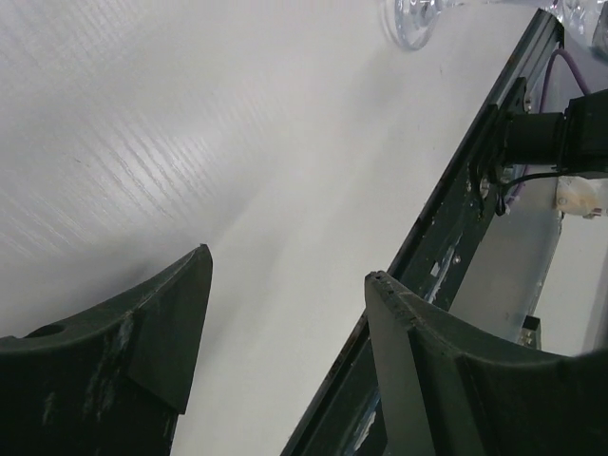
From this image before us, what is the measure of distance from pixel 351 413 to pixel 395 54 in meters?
0.284

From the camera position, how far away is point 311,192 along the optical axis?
22.8cm

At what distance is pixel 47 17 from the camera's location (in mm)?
120

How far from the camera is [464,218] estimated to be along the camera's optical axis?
0.425 m

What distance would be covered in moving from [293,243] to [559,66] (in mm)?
694

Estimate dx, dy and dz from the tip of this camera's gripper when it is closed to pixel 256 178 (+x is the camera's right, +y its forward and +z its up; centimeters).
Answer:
(-2.0, 4.5, 4.7)

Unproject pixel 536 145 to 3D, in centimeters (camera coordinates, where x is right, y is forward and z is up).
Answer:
(27.1, 43.5, 10.2)

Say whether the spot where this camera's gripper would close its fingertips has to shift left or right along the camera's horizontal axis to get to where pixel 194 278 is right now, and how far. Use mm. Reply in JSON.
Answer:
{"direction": "left", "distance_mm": 34}

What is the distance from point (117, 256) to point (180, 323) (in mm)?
55

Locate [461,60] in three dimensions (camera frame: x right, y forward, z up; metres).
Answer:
(0.151, 0.361, 0.168)

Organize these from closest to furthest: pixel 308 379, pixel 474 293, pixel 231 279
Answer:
pixel 231 279, pixel 308 379, pixel 474 293

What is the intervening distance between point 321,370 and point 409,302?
0.589 ft

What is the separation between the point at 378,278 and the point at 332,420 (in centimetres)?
20.0

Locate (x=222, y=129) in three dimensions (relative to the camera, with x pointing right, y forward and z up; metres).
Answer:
(-0.039, 0.175, 0.048)

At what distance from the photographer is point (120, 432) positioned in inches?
2.91

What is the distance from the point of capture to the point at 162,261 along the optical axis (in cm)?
16.2

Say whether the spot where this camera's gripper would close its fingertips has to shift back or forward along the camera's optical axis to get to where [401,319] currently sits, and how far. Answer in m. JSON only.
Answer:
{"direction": "back", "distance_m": 0.053}

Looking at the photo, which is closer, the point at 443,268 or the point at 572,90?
the point at 443,268

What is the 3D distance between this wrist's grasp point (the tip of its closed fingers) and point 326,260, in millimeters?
101

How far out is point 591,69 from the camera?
2.073 ft

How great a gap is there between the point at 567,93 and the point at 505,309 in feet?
1.344

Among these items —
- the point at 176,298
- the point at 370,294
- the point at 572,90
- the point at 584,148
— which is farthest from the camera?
the point at 572,90

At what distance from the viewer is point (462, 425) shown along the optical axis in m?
0.062

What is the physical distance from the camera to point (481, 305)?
0.531 meters

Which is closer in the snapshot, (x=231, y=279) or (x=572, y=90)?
(x=231, y=279)

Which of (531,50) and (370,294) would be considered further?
(531,50)

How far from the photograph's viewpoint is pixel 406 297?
10.8 cm
